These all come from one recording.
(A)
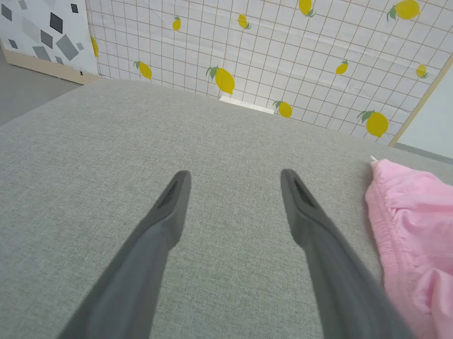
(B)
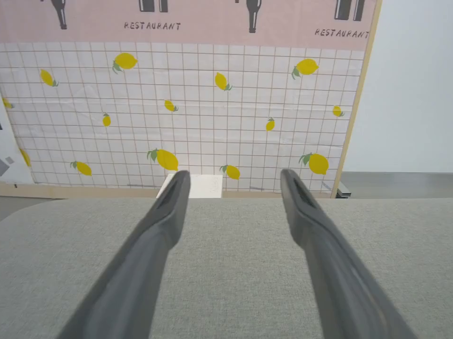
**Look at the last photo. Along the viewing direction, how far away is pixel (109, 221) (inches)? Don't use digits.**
thirteen inches

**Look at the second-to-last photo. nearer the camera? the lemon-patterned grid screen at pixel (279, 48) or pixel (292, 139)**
pixel (292, 139)

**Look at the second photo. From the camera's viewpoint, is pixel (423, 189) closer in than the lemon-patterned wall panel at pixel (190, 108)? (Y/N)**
N

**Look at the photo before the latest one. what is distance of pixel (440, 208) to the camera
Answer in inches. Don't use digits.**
eight inches

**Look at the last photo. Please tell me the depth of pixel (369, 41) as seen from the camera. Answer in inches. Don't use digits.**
twenty-seven inches

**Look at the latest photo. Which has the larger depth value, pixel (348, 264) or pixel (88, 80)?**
pixel (88, 80)

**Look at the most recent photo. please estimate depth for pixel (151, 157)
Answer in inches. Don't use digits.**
thirty-five inches

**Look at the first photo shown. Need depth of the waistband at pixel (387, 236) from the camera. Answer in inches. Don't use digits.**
eight inches

